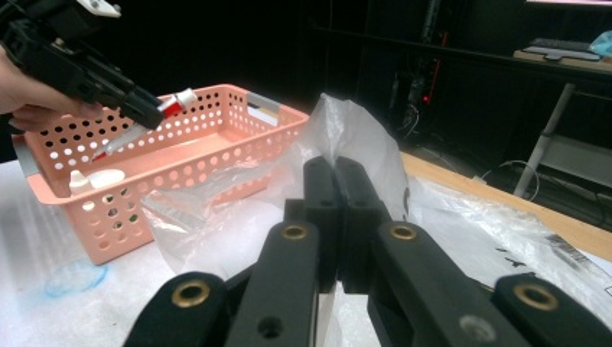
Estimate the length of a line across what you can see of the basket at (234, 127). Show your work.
Actual size ≈ 28.9 cm
Edges: (50, 204), (281, 104)
Size in the image = √((281 − 50)² + (204 − 104)²) = 252 px
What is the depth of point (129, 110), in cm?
31.4
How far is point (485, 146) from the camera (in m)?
1.67
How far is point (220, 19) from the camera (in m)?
1.20
